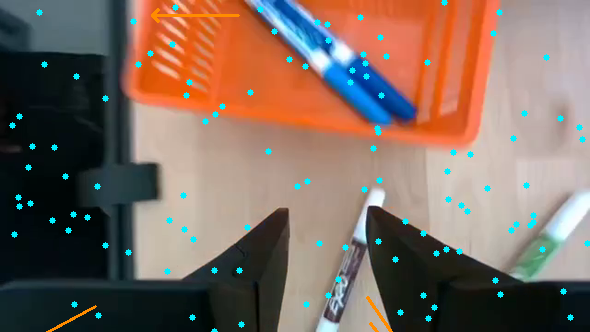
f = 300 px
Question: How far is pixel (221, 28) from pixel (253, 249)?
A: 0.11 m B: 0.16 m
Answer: B

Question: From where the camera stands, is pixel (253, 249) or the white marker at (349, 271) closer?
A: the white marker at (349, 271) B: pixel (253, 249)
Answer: B

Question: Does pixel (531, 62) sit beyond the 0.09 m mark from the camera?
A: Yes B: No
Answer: A

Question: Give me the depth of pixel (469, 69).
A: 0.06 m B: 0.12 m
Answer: B

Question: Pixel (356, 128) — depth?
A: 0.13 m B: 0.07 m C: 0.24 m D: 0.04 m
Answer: A

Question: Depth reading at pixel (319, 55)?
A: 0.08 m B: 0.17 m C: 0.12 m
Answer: B

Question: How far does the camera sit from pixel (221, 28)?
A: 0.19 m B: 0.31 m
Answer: A

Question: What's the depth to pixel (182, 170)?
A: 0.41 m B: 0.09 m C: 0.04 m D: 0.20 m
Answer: D

